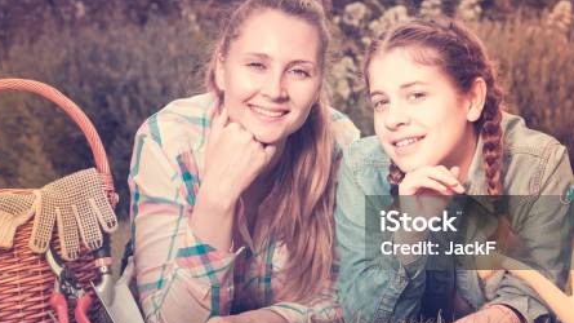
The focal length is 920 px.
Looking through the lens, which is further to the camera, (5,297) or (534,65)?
(534,65)

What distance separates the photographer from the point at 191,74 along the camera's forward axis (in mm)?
6066

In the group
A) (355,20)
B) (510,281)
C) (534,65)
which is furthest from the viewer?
(355,20)

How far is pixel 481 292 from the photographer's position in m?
2.75

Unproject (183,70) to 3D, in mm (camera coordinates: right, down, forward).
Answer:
(-683, -602, 6082)

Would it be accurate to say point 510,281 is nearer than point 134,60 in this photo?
Yes

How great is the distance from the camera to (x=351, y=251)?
2.70 m

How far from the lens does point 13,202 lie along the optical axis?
2.74 meters

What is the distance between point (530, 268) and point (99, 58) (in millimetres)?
4311

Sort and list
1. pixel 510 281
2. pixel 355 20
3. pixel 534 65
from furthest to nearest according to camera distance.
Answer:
pixel 355 20, pixel 534 65, pixel 510 281

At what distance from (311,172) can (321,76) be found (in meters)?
0.30

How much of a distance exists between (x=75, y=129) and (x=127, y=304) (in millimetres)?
3528

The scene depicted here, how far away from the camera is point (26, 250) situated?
2.74 meters

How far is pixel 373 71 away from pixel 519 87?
2.82 meters

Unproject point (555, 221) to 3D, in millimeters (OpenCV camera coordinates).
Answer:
(781, 175, 2668)

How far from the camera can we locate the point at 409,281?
102 inches

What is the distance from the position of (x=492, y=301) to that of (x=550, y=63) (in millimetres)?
2978

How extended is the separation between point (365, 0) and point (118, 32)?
10.1 feet

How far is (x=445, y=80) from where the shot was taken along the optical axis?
263cm

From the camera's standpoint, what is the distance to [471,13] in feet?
20.6

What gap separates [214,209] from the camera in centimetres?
259

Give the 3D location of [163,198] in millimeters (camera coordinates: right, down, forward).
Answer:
(-372, 110, 2761)
